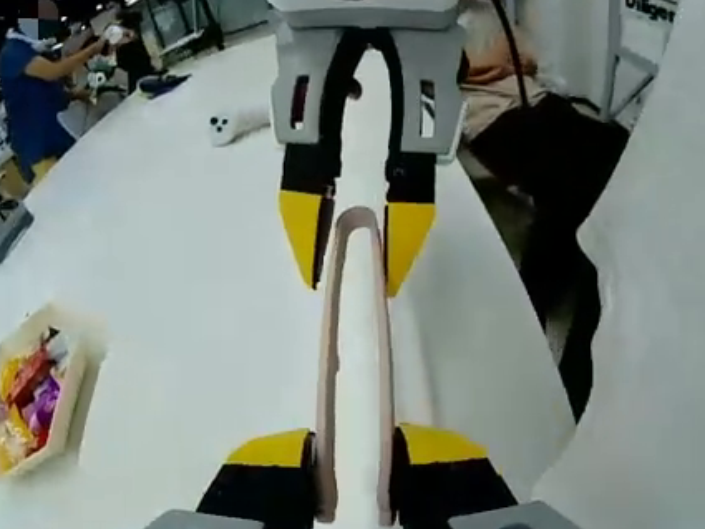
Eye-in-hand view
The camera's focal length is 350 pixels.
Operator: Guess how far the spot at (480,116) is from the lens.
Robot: about 90.9 centimetres
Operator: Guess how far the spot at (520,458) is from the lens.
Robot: about 16.6 centimetres
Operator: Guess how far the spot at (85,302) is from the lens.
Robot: about 33.0 centimetres
